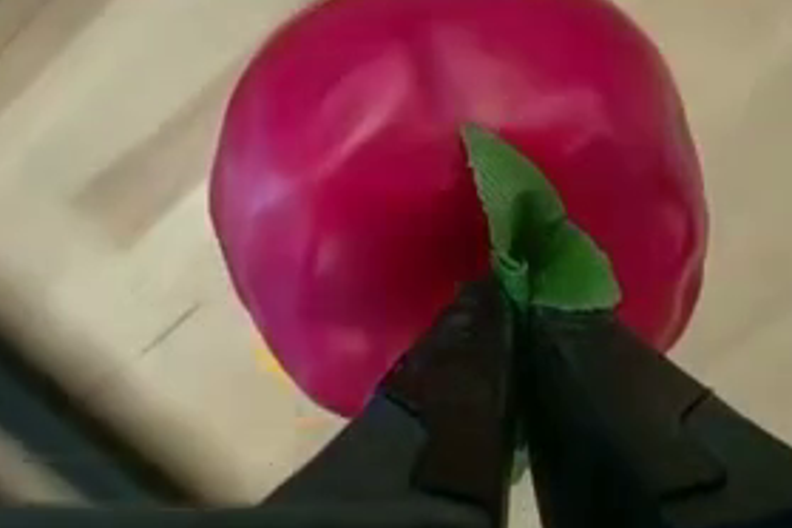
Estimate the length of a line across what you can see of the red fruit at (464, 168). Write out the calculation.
Actual span ≈ 6.1 cm
Edges: (213, 223), (685, 121)
Span in pixels = √((685 − 213)² + (223 − 121)²) = 483 px
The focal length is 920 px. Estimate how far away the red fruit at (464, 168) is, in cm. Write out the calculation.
Depth = focal length × actual span / span in pixels = 920 × 6.1 / 483 = 11.6 cm
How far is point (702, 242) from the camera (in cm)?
12.0
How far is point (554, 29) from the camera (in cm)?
11.0
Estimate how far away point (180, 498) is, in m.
0.324
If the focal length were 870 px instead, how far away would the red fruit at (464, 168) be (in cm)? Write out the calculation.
Depth = focal length × actual span / span in pixels = 870 × 6.1 / 483 = 11.0 cm
